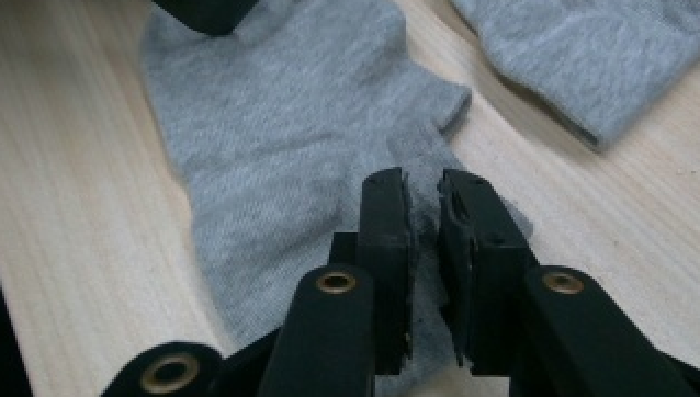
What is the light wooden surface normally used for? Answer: It is normally used as a flat place to put things on.
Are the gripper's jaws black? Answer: Yes, they are black.
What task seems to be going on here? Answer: A gripper seems to be handling grey socks, perhaps to pick them up or fold them.
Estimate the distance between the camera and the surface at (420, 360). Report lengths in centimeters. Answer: about 9.9 cm
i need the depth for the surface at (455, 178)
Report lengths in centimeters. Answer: about 8.8 cm
